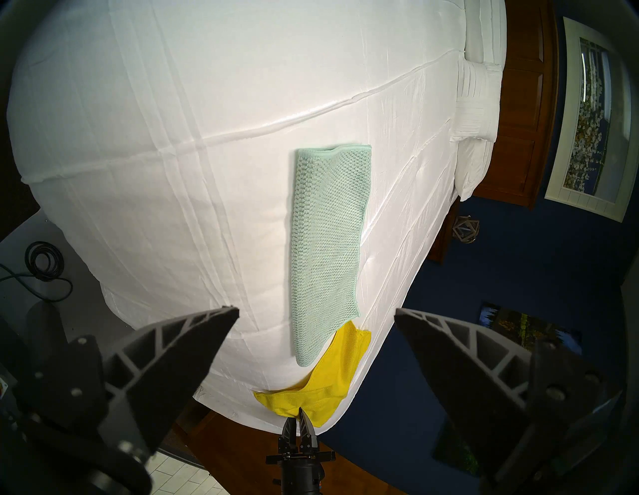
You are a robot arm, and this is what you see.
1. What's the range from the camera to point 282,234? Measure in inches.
Looks like 9.0 in.
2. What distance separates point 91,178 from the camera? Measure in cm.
Approximately 15.8 cm.
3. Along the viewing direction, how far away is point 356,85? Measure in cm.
Point 356,85 sits about 26.8 cm away.
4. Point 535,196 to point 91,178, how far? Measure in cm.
241.9 cm
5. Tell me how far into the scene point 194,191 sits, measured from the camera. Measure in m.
Its depth is about 0.167 m.
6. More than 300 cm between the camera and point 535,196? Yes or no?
No
